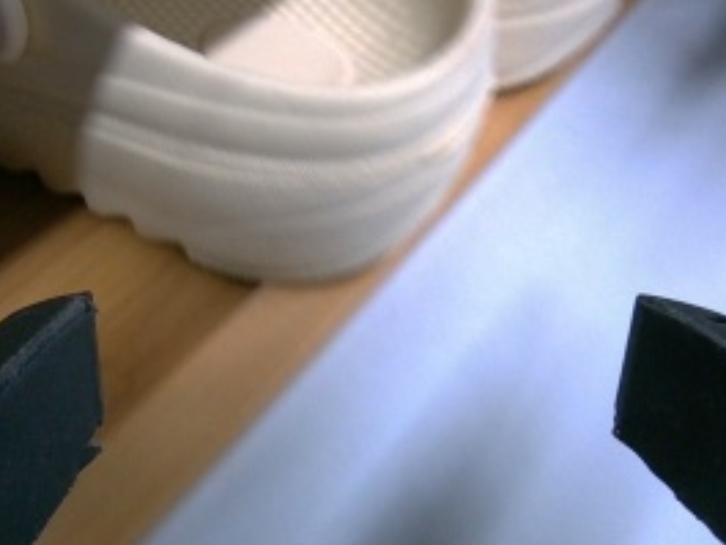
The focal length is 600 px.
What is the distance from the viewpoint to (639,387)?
91 millimetres

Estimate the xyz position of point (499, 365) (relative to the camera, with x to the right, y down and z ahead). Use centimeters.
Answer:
(3.3, 2.3, 15.0)

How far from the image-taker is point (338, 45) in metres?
0.20

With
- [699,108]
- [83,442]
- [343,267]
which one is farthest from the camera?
[699,108]

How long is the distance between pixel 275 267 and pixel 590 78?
0.13 metres

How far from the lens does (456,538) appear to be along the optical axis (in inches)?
5.01

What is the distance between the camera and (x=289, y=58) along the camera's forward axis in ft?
0.64

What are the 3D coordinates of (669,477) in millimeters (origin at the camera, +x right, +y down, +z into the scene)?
(42, 29, 86)

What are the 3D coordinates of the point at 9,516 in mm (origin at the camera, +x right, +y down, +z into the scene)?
(-41, 28, 65)

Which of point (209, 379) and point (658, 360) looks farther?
point (209, 379)

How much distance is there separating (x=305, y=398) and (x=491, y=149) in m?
0.10

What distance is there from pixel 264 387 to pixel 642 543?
8.8cm

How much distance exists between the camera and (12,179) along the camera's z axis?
161mm

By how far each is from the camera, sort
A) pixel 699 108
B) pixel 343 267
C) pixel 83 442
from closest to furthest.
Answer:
pixel 83 442, pixel 343 267, pixel 699 108

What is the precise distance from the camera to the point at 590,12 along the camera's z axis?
0.19 m

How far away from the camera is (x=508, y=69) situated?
0.19m

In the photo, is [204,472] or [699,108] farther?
[699,108]

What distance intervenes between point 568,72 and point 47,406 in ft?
0.64

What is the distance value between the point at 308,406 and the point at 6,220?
97 mm

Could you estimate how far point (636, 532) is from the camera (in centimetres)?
13.2

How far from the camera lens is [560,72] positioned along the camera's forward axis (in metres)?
0.21

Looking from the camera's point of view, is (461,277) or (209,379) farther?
(461,277)

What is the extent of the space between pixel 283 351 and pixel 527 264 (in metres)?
0.07
